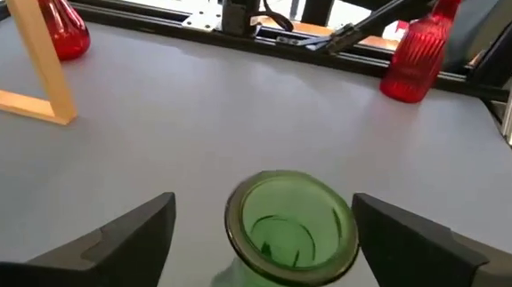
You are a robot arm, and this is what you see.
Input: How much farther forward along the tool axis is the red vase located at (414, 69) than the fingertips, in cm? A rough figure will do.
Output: 27
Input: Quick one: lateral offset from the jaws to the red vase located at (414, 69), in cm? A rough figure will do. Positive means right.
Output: +21
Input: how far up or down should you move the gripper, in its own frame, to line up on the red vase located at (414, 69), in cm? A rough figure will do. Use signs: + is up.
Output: +3
